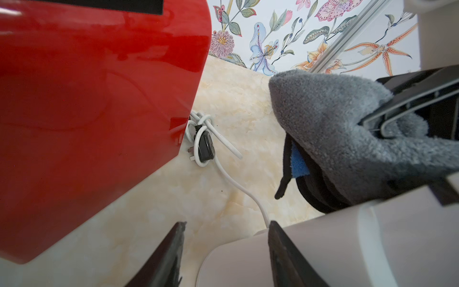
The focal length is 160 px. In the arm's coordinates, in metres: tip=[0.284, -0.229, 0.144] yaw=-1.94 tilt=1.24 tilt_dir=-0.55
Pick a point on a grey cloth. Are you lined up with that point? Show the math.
Grey cloth: at (335, 119)
Going straight down, the gripper lands at: (172, 260)
Gap right in the picture ≈ 0.034 m
Gap up in the picture ≈ 0.044 m
Picture right, in the arm's axes = (cos(yaw), sin(yaw)) = (cos(-1.94), sin(-1.94)) = (-0.361, -0.933)
Picture up, in the arm's axes = (-sin(yaw), cos(yaw)) = (0.933, -0.361)
Move = gap right × picture right + gap up × picture up = 0.034 × (-0.361, -0.933) + 0.044 × (0.933, -0.361) = (0.029, -0.048) m
Target = tip + move = (0.284, -0.229) + (0.029, -0.048) = (0.313, -0.277) m
Length of the move = √(0.029² + (-0.048)²) = 0.056 m
Lined up (within 0.02 m)? 0.056 ≥ 0.02, so no
